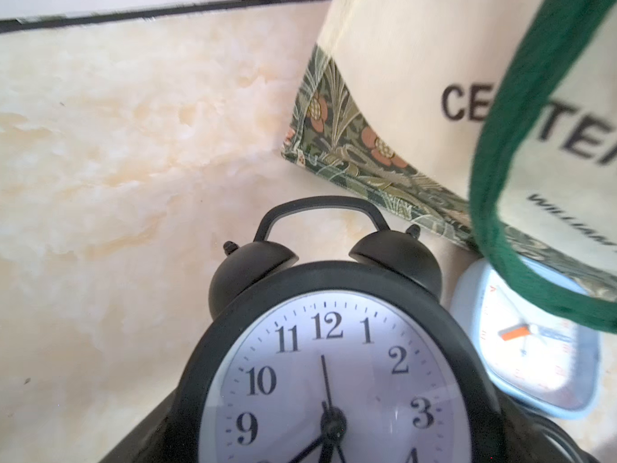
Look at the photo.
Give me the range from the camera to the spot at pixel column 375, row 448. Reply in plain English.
As far as I can tell, the spot at pixel column 375, row 448 is 3.4 inches from the camera.
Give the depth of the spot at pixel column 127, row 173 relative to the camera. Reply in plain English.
As far as I can tell, the spot at pixel column 127, row 173 is 9.6 inches from the camera.
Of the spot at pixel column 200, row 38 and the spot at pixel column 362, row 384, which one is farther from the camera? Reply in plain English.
Seen from the camera, of the spot at pixel column 362, row 384 and the spot at pixel column 200, row 38 the further one is the spot at pixel column 200, row 38.
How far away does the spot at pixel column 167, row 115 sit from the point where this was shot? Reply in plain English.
The camera's distance to the spot at pixel column 167, row 115 comes out to 10.5 inches.
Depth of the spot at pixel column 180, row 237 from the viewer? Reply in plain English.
As far as I can tell, the spot at pixel column 180, row 237 is 9.0 inches from the camera.
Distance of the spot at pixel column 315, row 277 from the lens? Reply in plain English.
From the lens, the spot at pixel column 315, row 277 is about 3.4 inches away.
